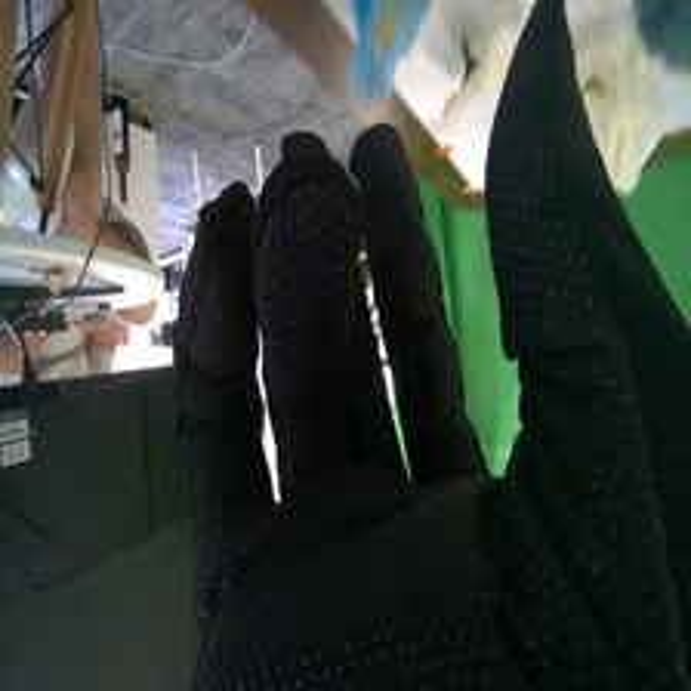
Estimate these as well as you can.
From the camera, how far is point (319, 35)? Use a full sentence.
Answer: Point (319, 35) lies at roughly 0.157 m from the camera.
